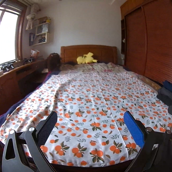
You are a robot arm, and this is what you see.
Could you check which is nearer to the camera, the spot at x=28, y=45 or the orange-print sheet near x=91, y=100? The orange-print sheet near x=91, y=100.
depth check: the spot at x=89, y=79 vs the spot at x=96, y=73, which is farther The spot at x=96, y=73 is the more distant one.
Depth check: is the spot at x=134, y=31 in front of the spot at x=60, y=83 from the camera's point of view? no
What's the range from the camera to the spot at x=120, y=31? Roughly 182.6 centimetres from the viewpoint.
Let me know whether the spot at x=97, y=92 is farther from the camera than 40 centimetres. yes
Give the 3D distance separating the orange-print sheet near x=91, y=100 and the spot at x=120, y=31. My estimate is 231.2 centimetres.
